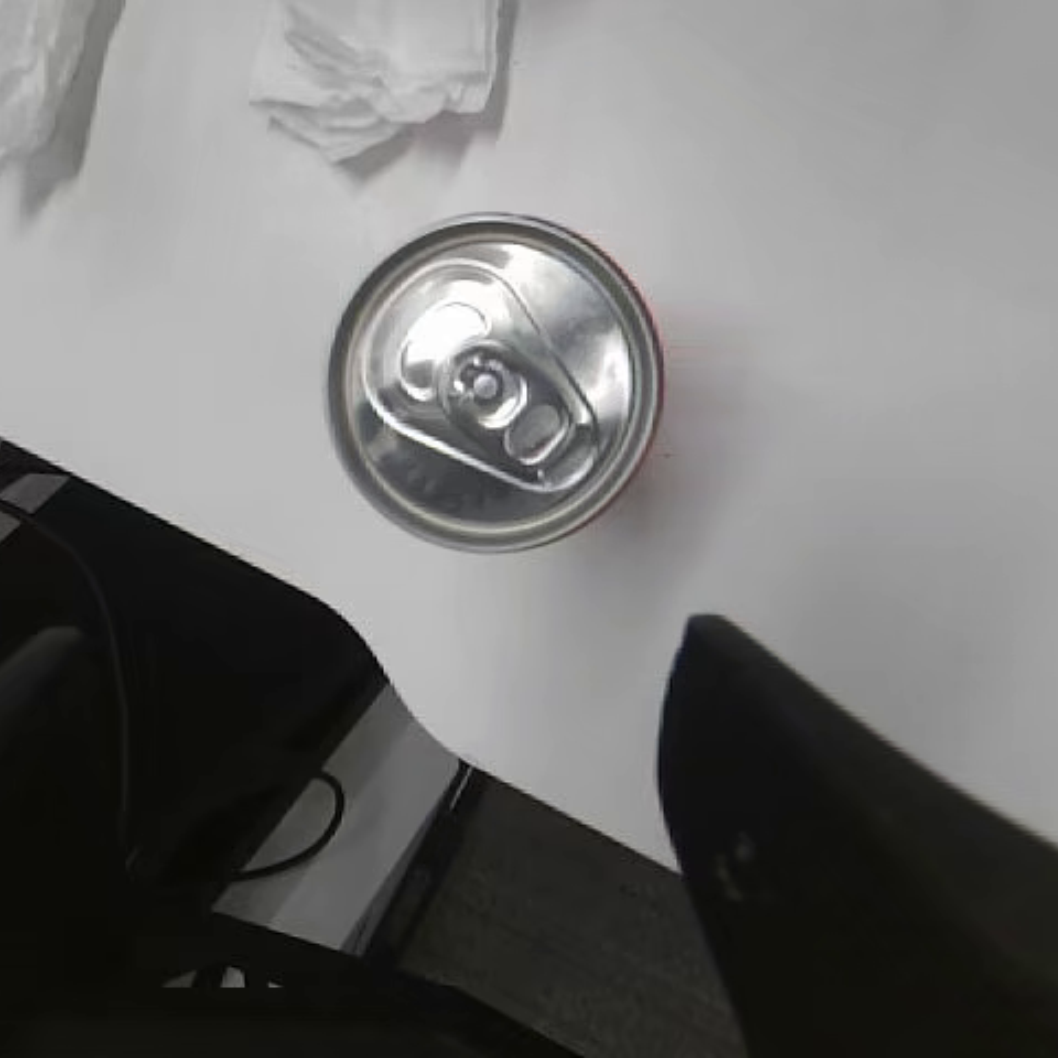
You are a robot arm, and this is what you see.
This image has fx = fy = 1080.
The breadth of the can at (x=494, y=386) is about 5.3 cm.
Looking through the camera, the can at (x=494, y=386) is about 17.2 cm away.
